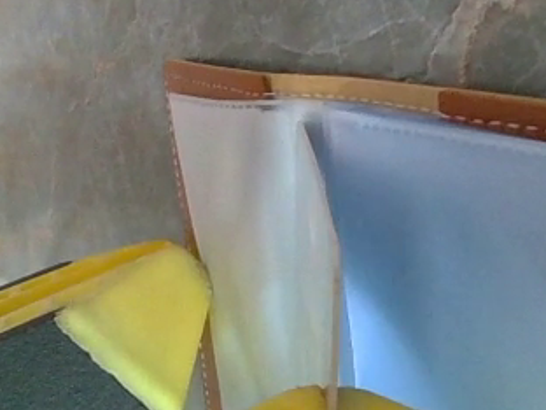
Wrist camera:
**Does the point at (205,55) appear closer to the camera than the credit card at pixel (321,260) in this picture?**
No.

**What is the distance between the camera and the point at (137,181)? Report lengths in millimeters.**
223 millimeters.

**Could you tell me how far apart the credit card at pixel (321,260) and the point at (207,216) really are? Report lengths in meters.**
0.050 meters.

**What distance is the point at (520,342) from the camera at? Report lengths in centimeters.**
8.8 centimeters.

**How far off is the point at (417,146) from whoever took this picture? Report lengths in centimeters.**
9.8 centimeters.

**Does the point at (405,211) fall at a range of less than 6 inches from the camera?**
Yes.

